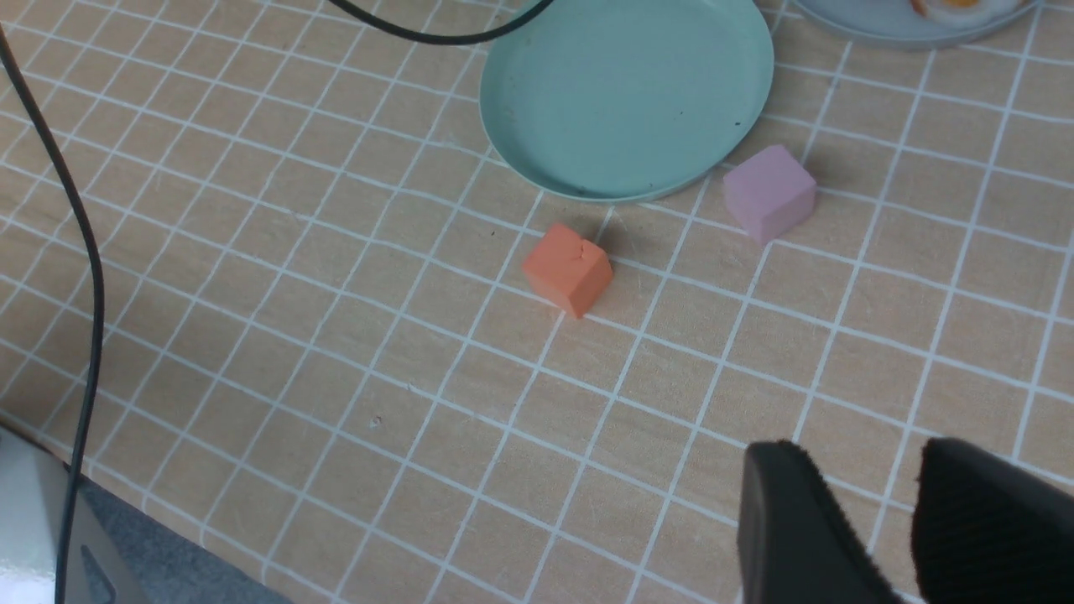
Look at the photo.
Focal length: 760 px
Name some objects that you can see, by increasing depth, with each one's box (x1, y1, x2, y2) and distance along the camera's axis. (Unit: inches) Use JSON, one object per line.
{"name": "pink cube", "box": [723, 145, 816, 245], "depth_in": 16.3}
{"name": "orange cube", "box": [522, 224, 613, 319], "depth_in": 16.8}
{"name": "light green plate", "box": [480, 0, 774, 203], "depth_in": 20.0}

